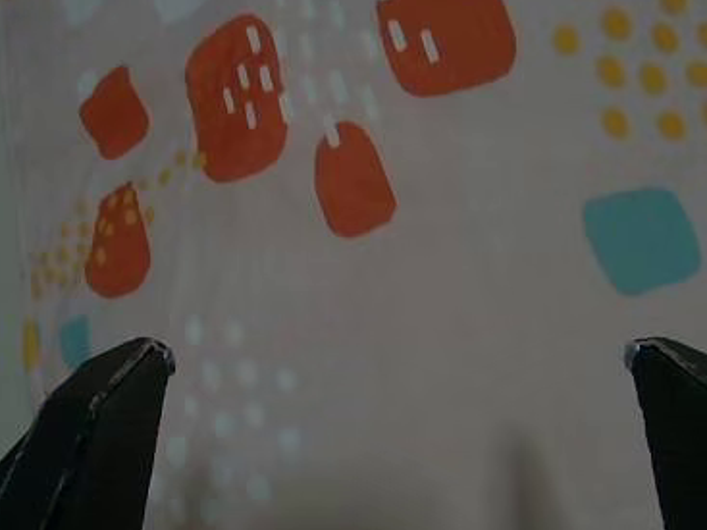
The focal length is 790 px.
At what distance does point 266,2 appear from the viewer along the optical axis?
22.1cm

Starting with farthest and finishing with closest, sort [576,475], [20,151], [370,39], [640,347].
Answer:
[20,151] → [370,39] → [576,475] → [640,347]

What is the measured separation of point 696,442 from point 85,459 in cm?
6.9

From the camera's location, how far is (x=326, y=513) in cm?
19.4

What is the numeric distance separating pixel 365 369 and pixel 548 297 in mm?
49

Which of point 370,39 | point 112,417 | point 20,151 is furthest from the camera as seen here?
point 20,151

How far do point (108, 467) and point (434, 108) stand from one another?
0.464 ft

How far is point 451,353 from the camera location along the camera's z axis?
19.4 cm

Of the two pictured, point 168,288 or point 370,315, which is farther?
point 168,288

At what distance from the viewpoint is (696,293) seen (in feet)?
0.627

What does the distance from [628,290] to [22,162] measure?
0.688ft

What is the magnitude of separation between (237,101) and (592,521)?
0.473 ft

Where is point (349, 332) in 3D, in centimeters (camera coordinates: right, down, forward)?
(-0.1, 1.7, 20.0)

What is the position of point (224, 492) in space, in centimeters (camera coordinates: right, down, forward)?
(-3.4, 5.9, 20.3)

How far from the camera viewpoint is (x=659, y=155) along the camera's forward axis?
7.72 inches

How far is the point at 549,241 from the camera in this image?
19.4cm

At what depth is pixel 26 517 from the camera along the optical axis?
2.77 inches

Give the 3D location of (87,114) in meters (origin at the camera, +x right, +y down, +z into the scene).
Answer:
(-0.086, -0.049, 0.253)

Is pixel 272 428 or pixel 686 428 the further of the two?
pixel 272 428

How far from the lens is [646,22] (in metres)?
0.203

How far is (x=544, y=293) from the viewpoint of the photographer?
0.192m

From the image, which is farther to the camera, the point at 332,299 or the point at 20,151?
the point at 20,151

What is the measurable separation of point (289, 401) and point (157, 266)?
5.8cm
